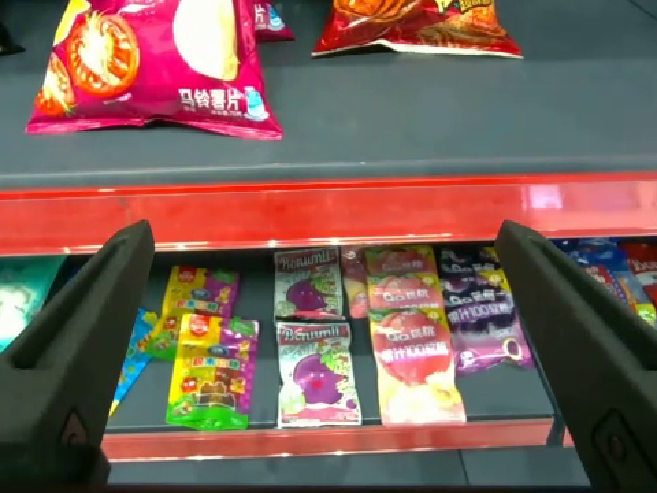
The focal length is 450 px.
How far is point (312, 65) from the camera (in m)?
0.361
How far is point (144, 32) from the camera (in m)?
0.256
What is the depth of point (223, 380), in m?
0.626
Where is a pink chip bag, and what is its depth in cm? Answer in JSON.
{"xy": [151, 62], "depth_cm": 26.2}
